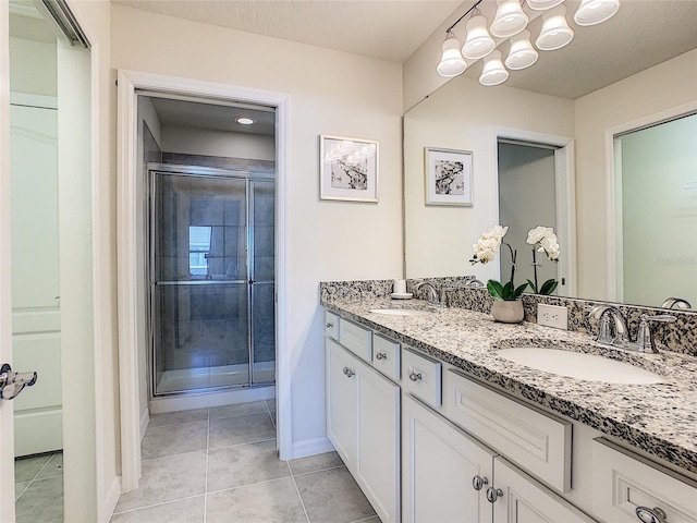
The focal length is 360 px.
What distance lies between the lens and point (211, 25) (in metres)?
1.97

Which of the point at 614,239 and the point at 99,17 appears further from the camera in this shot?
the point at 99,17

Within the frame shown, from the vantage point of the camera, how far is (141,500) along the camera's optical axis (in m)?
1.75

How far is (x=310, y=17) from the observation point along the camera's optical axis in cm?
191

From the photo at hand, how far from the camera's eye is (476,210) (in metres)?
1.88

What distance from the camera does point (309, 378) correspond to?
7.13ft

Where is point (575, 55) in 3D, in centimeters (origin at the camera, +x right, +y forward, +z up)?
(83, 134, 76)

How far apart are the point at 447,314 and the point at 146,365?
228 centimetres

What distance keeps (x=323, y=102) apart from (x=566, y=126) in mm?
1347

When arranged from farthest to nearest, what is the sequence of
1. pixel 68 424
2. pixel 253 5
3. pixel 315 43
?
pixel 315 43, pixel 253 5, pixel 68 424

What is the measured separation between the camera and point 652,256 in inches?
43.9

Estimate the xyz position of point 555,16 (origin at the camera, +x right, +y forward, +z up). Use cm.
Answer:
(79, 140, 94)

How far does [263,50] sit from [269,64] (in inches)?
3.2

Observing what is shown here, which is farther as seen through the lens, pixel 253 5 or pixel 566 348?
pixel 253 5

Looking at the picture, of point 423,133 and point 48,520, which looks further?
point 423,133

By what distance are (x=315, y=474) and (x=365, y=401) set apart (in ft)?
2.23

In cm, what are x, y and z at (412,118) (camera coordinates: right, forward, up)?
(40, 230, 90)

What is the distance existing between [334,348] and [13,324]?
1.34m

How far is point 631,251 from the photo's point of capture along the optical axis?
1.17 meters

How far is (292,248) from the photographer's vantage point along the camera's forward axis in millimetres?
2115

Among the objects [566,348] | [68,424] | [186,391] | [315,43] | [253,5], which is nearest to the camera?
[566,348]

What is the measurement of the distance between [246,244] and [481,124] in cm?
238

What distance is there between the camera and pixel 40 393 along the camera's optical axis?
4.17 feet
